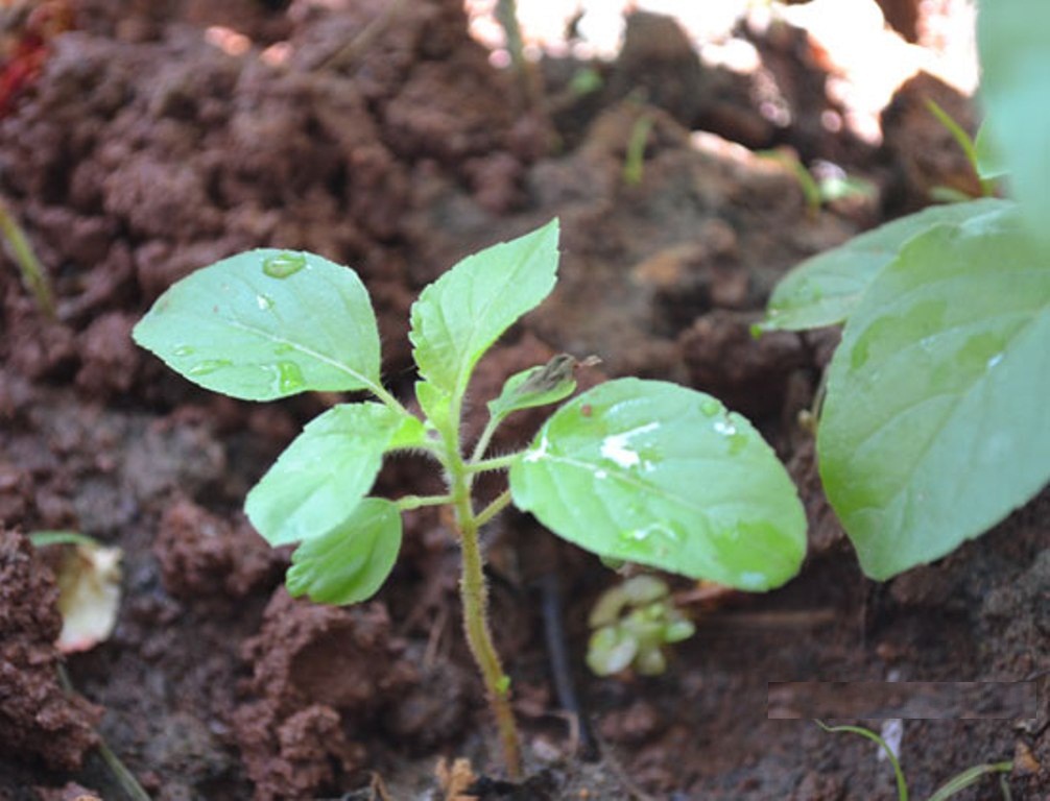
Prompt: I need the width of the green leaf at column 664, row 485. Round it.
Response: ~2 cm

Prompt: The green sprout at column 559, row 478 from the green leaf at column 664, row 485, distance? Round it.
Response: ~1 cm

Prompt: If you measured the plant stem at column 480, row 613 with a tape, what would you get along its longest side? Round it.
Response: ~4 cm

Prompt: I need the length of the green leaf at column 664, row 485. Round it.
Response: ~3 cm

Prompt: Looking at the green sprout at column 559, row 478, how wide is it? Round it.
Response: ~8 cm

